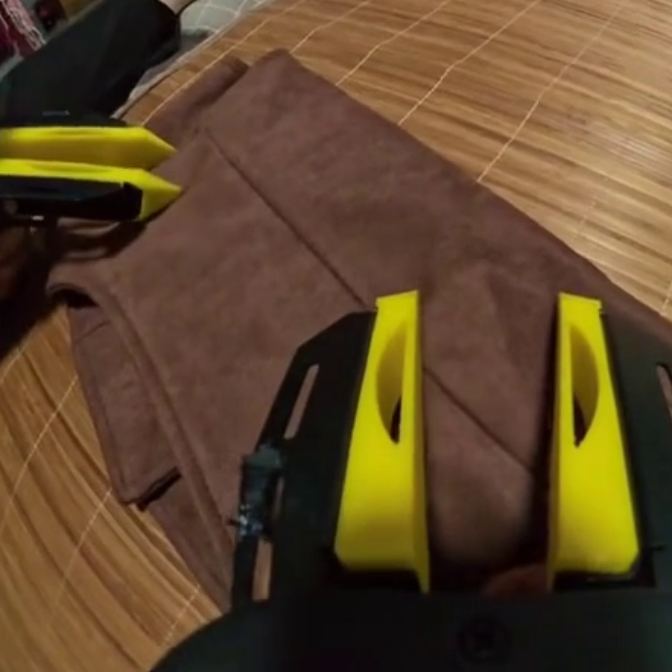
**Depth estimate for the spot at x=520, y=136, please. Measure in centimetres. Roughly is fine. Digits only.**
26

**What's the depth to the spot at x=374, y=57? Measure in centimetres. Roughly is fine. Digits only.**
34

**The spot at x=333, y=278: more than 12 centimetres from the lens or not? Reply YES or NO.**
YES

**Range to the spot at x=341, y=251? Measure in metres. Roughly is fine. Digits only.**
0.23

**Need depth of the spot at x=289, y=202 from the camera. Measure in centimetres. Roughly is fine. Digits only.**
26

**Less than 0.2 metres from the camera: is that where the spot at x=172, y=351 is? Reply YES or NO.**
NO

